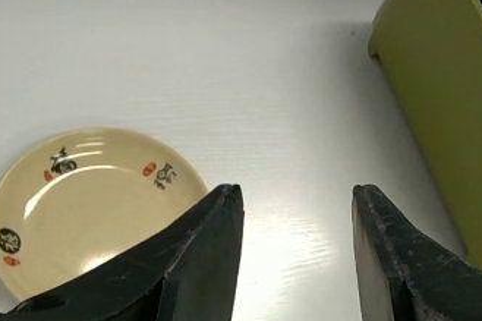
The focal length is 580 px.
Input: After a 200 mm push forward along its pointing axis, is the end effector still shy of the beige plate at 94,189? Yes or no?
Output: No.
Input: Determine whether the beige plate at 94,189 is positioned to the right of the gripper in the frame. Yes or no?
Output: No.
